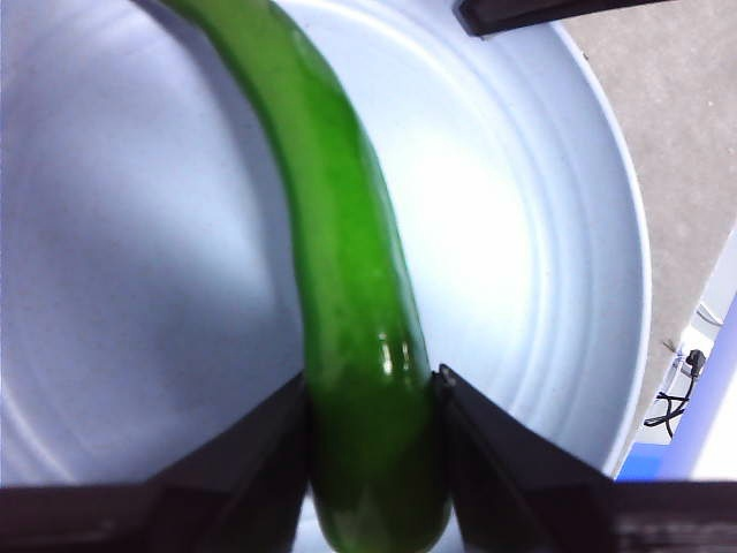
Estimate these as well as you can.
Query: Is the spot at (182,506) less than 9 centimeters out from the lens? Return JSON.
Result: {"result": true}
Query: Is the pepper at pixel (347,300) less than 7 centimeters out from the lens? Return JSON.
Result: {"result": false}
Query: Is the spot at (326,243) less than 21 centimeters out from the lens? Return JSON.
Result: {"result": true}
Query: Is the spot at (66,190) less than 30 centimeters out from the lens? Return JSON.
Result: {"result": true}
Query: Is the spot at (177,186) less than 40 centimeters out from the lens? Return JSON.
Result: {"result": true}
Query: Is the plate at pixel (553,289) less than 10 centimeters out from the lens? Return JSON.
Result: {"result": false}
